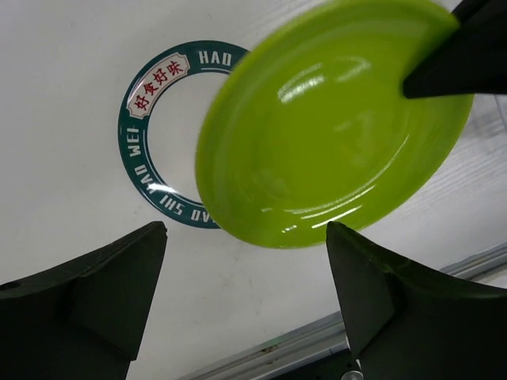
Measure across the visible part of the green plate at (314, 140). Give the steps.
Actual size ≈ 12.9 cm
Opposite edges: (208, 209), (422, 59)
Size in the image = √((422 - 208)² + (209 - 59)²) = 261 px
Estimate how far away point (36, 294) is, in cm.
6.5
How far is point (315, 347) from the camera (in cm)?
37.2
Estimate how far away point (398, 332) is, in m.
0.074
